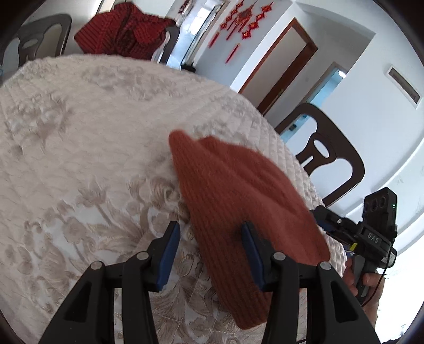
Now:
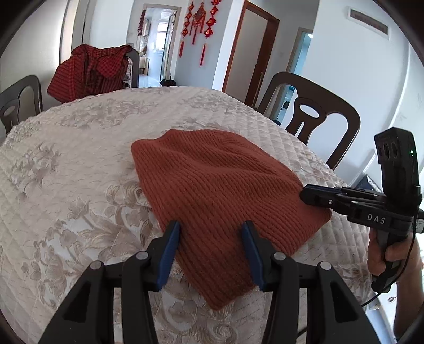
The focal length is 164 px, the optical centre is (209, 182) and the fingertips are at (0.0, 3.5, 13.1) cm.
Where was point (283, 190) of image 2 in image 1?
[297, 228]
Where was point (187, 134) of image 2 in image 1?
[226, 147]
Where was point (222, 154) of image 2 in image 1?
[256, 180]
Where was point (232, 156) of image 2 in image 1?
[264, 186]
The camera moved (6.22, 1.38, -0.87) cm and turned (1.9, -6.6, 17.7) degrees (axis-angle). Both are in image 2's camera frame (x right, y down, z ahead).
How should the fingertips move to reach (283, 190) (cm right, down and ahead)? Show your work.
Match in image 1: (297, 228)
Lens distortion: too large to triangulate
Estimated depth ≈ 15.9 cm
Right of the camera ≈ 7.8 cm
Down from the camera ≈ 0.9 cm
From the fingertips = (right, down, depth) - fingertips = (7.8, 0.9, 15.9) - (0.0, 3.5, 13.1) = (7.8, -2.6, 2.8) cm
If I closed now, would that point be between the fingertips? no
